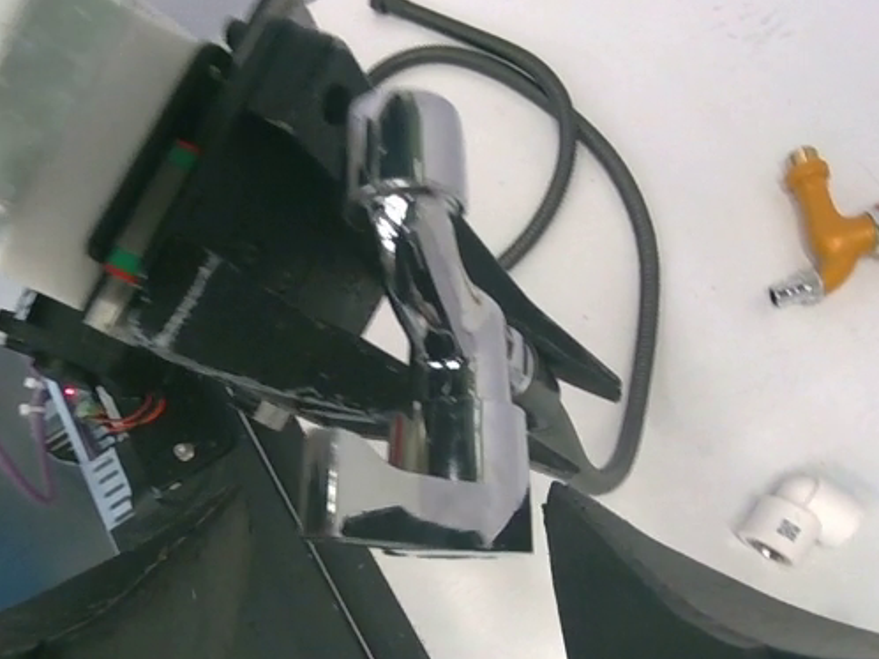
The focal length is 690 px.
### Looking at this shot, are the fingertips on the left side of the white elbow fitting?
yes

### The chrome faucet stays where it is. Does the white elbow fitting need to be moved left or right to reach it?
left

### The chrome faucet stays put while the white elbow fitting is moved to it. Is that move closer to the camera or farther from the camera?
closer

